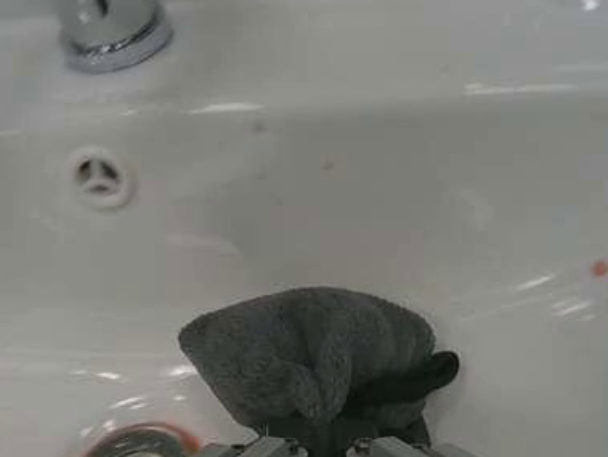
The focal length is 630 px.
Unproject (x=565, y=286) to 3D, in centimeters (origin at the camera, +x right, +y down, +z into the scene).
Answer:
(10.3, 2.3, 24.9)

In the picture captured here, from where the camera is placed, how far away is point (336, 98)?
241 millimetres

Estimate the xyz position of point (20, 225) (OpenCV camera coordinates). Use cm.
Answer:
(-12.5, -0.1, 27.3)

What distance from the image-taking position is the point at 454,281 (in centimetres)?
25.8

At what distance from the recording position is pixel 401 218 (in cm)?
24.8

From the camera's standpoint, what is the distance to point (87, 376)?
0.963ft

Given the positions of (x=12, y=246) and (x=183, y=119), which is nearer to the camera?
(x=183, y=119)

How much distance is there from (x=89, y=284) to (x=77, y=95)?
8.3cm

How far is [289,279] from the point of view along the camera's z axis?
266 millimetres

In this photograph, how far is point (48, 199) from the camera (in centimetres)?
26.6

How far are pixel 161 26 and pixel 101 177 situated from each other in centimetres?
7.1

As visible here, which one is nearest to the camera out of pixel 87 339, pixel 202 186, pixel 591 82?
pixel 591 82

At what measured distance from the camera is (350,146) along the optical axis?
241 mm

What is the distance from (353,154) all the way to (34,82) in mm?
147

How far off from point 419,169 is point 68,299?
0.558 feet

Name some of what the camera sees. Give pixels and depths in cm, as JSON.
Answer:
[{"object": "towel", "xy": [312, 351], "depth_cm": 21.1}]

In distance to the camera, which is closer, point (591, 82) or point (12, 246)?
point (591, 82)

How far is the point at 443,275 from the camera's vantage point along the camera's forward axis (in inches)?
10.11
